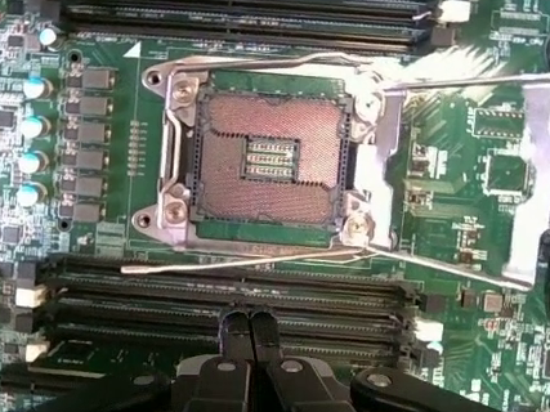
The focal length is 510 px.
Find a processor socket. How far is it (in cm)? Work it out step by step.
Pixel: (271, 155)
Endpoints: (162, 148), (385, 163)
Size in pixels = sqrt((385 - 162)^2 + (163 - 148)^2) = 224 px
True size: about 8.5 cm
Distance from the camera = focal length * true size / size in pixels = 510 * 8.5 / 224 = 19.4 cm
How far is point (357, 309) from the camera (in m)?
0.196
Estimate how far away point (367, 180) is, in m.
0.191
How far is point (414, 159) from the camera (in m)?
0.195
